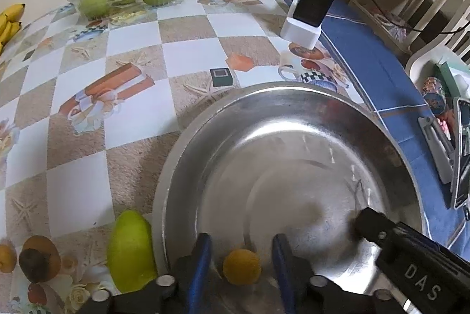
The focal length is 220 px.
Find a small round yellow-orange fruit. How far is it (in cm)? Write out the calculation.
Location: (241, 267)
Edges: (222, 267), (261, 267)
Span in the image = 261 - 222 = 39 px
Actual span ≈ 2.5 cm
Distance = focal length * actual span / span in the image = 220 * 2.5 / 39 = 14.1 cm
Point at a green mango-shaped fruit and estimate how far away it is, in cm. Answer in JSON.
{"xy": [131, 251], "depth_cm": 11.1}
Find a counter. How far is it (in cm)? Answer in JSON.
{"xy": [74, 158], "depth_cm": 15.2}
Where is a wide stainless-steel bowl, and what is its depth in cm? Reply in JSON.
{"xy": [307, 115], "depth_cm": 19.0}
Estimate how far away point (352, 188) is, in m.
0.190
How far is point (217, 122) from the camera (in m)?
0.155
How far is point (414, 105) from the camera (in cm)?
26.8
